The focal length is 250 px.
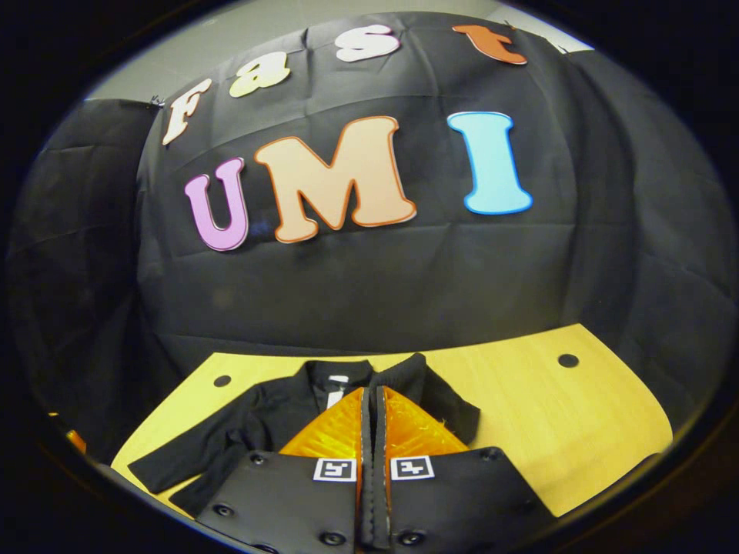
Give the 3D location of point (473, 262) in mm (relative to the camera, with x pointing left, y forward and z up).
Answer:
(-237, 550, 42)

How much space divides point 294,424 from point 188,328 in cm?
71.9

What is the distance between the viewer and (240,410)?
1.273 feet

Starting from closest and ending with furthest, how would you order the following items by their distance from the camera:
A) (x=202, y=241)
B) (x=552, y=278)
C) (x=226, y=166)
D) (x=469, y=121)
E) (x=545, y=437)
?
(x=545, y=437), (x=469, y=121), (x=552, y=278), (x=226, y=166), (x=202, y=241)

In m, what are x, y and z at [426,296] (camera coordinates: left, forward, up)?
(-0.138, 0.597, -0.051)

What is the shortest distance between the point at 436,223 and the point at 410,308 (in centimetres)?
24.1

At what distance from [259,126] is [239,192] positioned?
0.229 m

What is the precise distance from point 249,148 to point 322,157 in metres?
0.237

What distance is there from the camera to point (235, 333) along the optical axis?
0.749 meters

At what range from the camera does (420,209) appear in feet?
1.788

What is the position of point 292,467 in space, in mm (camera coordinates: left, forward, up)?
(25, 55, -67)

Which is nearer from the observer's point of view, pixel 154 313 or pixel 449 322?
pixel 449 322

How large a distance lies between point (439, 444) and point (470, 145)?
2.000 feet

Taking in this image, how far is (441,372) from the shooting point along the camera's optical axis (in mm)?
474

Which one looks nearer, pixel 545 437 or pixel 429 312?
pixel 545 437

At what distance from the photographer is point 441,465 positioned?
0.056 metres

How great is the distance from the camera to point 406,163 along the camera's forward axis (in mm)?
519

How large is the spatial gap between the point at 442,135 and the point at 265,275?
1.990 feet

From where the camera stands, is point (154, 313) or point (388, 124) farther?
point (154, 313)

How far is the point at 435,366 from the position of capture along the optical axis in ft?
1.640

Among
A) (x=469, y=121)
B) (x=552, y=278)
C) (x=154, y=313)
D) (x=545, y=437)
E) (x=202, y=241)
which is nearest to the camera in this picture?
(x=545, y=437)

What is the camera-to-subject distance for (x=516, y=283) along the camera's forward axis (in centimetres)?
53.6

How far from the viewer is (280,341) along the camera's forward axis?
2.383 feet
